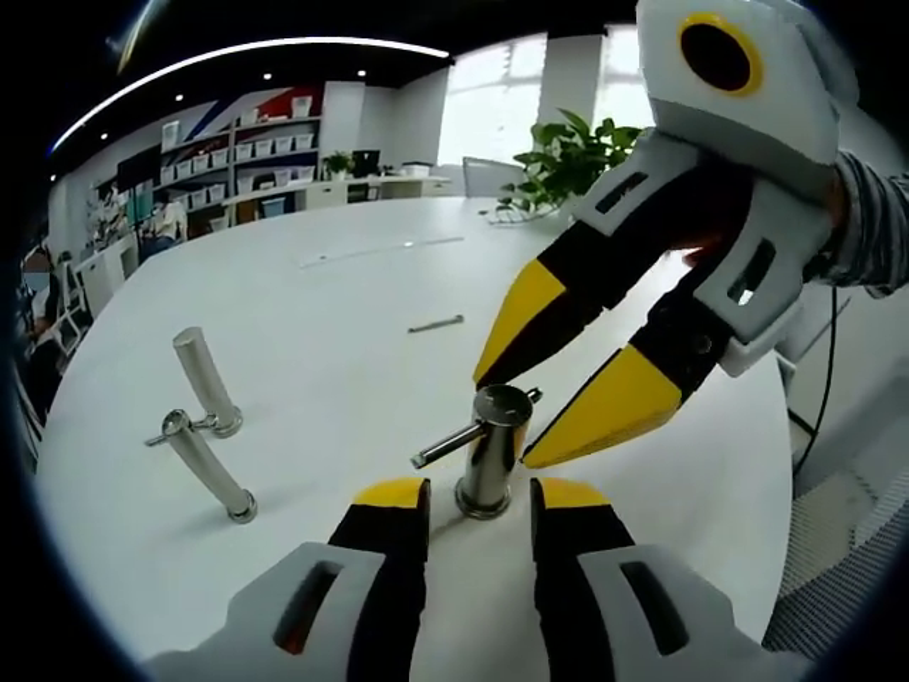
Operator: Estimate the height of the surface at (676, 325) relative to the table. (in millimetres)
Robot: It's 103 millimeters up.
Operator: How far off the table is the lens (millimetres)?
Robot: The camera is at 130 millimeters.
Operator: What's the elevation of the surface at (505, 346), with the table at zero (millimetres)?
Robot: Its height is 76 millimeters.
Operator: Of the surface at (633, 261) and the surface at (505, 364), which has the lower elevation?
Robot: The surface at (505, 364) is lower.
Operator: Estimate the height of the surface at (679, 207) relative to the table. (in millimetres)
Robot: It's 135 millimeters up.
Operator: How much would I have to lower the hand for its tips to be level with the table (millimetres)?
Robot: The drop is 18 millimeters.
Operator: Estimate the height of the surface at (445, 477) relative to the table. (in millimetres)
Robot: Its height is 0 millimeters.
